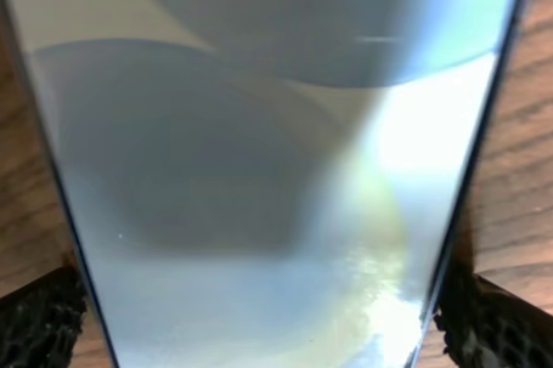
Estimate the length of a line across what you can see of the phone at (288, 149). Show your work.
Physical size ≈ 7.7 cm
Edge pixels: (46, 149), (477, 149)
Apparent size = 477 - 46 = 431 px
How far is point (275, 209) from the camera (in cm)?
7.4
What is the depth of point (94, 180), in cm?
7.2
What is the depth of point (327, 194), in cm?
7.3
